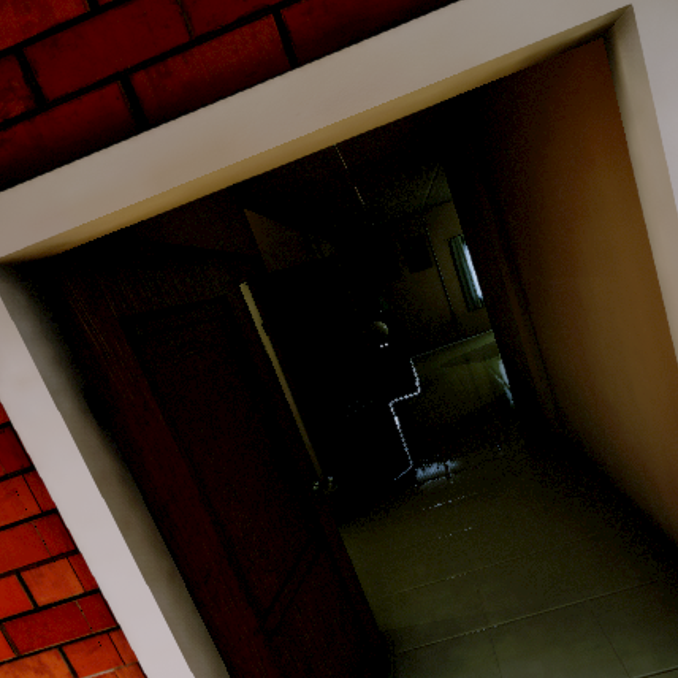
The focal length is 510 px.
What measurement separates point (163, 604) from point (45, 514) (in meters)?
0.40

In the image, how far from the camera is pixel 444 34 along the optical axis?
1.10 meters

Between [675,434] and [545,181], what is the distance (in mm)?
1414

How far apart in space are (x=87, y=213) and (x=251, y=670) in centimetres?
136

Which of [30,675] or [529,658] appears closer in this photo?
[30,675]

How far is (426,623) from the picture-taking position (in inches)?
99.7

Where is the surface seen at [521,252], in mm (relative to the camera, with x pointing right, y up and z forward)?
(1298, 588, 3548)

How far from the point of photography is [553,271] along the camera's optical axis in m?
2.95

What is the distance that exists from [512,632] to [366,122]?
7.51ft

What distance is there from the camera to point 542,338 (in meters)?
3.70

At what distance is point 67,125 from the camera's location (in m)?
1.25

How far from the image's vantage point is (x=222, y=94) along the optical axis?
3.94 ft

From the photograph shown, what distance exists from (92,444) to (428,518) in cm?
286

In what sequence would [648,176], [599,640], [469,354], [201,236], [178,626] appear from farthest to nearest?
1. [469,354]
2. [201,236]
3. [599,640]
4. [178,626]
5. [648,176]

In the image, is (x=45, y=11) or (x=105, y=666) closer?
(x=45, y=11)

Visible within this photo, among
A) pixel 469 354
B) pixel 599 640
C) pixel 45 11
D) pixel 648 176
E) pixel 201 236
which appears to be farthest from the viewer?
pixel 469 354

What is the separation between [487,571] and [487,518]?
60 centimetres

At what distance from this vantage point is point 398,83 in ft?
3.66

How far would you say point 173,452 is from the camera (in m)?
1.54

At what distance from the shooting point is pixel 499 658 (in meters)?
2.11

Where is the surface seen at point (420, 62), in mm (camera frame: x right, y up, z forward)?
(175, 562, 1107)

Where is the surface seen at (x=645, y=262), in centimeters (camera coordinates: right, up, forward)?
(113, 27, 181)
